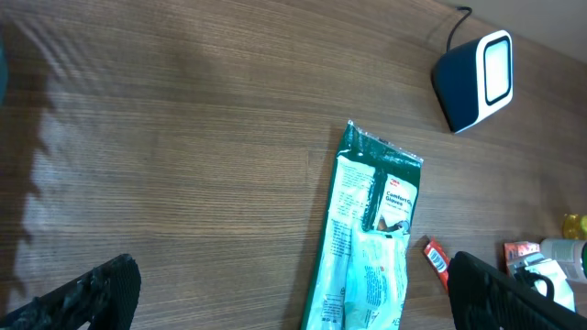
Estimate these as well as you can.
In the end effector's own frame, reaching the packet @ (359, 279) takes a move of 69 mm to the right, 175 mm down and 160 mm forward.
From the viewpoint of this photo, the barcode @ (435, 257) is 403 mm away.
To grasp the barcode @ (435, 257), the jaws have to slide right.
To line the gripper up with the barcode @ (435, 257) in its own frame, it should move 190 mm to the right and 216 mm down.
